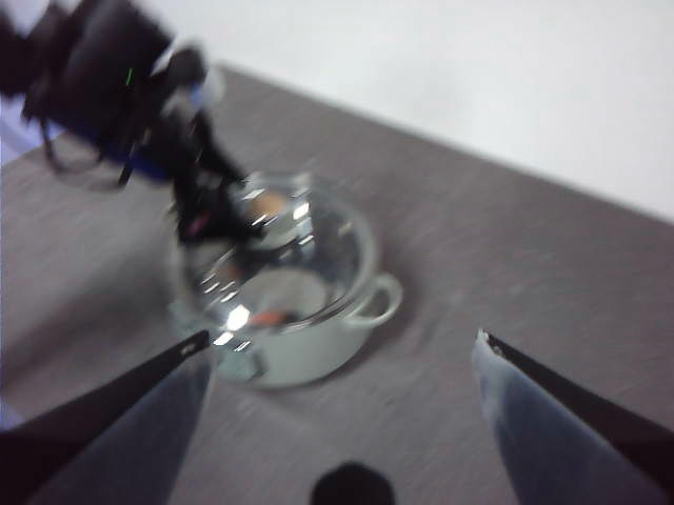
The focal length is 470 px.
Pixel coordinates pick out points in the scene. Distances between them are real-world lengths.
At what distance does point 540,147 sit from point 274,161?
18.04 inches

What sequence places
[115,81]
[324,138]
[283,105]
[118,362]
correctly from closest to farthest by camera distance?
1. [115,81]
2. [118,362]
3. [324,138]
4. [283,105]

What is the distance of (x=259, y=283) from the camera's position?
632 millimetres

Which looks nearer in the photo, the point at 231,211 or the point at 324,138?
the point at 231,211

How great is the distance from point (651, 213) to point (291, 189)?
0.591 metres

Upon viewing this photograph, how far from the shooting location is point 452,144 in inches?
35.11

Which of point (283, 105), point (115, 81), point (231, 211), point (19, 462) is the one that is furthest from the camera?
point (283, 105)

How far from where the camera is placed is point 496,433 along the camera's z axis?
4.55 inches

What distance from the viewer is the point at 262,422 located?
53.2 cm

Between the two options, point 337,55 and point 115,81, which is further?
point 337,55

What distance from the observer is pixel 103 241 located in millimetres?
708

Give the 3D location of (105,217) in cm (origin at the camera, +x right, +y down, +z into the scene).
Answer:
(-37.2, -5.2, 74.2)

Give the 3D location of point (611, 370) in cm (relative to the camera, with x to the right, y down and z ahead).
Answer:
(32.5, 14.7, 58.4)

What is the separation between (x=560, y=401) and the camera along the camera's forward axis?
90 millimetres

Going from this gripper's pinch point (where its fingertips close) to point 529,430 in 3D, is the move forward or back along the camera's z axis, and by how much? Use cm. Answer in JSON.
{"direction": "back", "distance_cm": 3.3}

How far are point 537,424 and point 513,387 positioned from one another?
1.0 centimetres

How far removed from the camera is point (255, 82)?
1026 millimetres

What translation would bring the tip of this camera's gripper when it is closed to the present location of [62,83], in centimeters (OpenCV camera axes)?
(-20.3, -14.6, 20.8)

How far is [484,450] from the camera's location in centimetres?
51.6

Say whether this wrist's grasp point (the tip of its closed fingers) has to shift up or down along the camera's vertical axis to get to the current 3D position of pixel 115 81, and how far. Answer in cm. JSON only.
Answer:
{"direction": "up", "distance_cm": 15.1}

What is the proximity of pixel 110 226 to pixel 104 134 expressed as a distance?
15.79 inches

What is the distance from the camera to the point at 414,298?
0.652m

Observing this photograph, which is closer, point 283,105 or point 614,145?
point 614,145

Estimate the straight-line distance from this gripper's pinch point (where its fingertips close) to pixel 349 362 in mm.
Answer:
463

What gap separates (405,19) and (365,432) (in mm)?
643

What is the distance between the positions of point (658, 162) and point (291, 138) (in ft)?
1.985

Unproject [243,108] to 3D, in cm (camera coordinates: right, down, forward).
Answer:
(-20.4, -28.6, 95.6)
